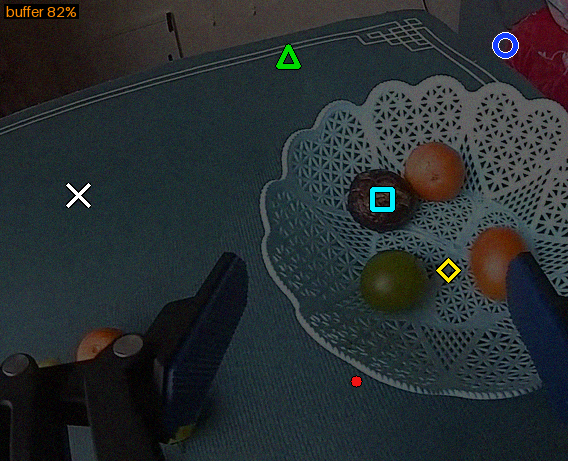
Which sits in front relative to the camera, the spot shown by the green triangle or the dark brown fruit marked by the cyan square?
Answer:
dark brown fruit marked by the cyan square
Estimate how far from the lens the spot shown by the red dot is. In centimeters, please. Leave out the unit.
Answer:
21.6
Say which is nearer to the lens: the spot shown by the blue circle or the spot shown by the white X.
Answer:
spot shown by the white X
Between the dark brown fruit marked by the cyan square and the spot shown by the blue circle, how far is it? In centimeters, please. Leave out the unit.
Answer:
145.6
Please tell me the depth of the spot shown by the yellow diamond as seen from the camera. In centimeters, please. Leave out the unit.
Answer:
24.0
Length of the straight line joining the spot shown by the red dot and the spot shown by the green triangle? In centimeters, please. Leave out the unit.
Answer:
34.1
